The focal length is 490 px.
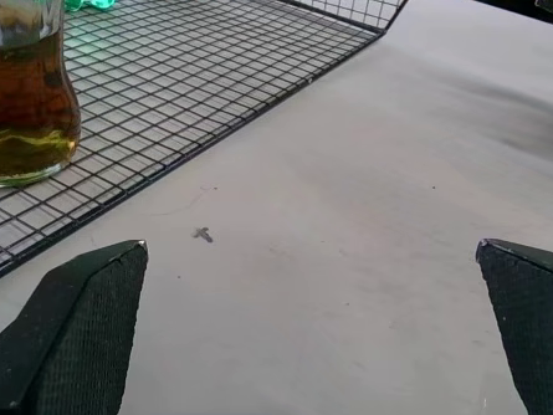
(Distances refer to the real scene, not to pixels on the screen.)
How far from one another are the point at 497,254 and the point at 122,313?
71mm

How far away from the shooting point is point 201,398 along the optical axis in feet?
0.418

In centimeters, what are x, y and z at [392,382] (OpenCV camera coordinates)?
(3.4, 5.1, 14.2)

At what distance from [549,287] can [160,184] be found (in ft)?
0.509

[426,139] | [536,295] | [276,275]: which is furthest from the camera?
[426,139]

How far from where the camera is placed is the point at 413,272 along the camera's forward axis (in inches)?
7.20

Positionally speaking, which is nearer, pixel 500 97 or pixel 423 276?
pixel 423 276

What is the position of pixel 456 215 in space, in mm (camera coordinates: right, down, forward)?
(80, 4, 219)

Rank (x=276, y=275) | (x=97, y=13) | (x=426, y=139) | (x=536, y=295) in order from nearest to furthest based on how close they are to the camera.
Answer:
(x=536, y=295) → (x=276, y=275) → (x=426, y=139) → (x=97, y=13)

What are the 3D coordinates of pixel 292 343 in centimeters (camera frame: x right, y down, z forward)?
(0.5, 4.1, 14.8)

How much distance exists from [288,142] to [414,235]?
0.264 ft

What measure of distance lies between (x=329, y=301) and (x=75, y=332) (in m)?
0.109

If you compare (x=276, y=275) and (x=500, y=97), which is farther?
(x=500, y=97)

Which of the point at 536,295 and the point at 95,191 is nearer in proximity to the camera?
the point at 536,295

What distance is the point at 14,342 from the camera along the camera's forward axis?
0.205 feet

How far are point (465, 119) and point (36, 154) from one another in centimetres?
24.5

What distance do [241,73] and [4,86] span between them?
6.47 inches

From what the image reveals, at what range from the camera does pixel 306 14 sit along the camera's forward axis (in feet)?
1.443

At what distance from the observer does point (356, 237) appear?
0.194 metres

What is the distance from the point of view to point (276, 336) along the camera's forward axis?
0.489ft

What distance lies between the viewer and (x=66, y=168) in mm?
198

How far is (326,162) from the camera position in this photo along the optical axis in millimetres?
237

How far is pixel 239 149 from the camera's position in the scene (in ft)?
0.765
